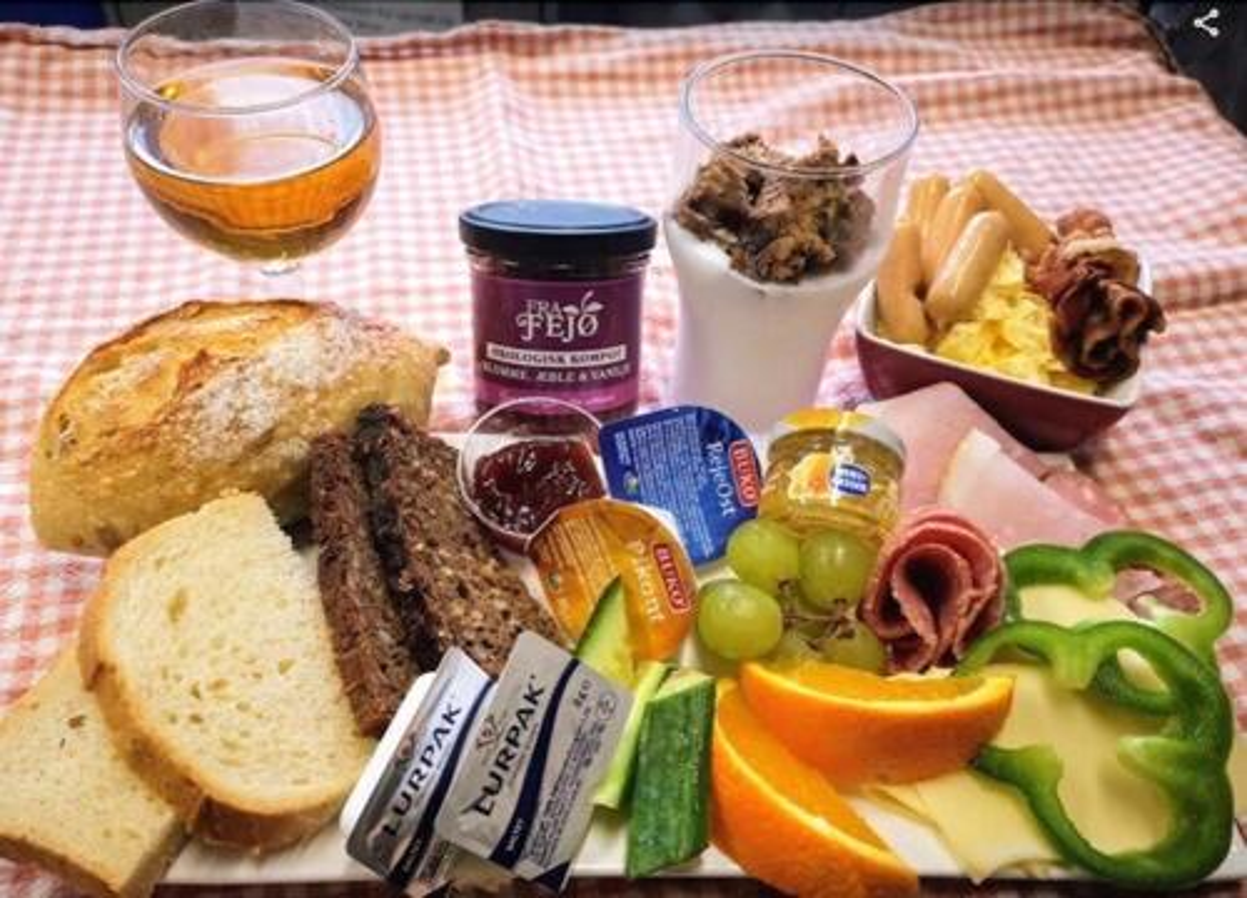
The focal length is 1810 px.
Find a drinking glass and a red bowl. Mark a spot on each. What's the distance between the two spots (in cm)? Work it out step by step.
Drinking glass: pixel (849, 195), depth ~ 57.8 cm
Red bowl: pixel (993, 390), depth ~ 62.2 cm
Offset in the image plane ~ 8.2 cm
Depth offset = 62.2 - 57.8 = 4.4 cm
Straight-line distance = sqrt(offset in the image plane**2 + depth offset**2) = sqrt(8.2**2 + 4.4**2) = 9.3 cm
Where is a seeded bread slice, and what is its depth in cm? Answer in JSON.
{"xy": [223, 677], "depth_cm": 50.8}
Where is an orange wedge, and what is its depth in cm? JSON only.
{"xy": [876, 719], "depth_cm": 48.7}
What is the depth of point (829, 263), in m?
0.58
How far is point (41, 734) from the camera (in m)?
0.49
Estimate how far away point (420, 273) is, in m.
0.74
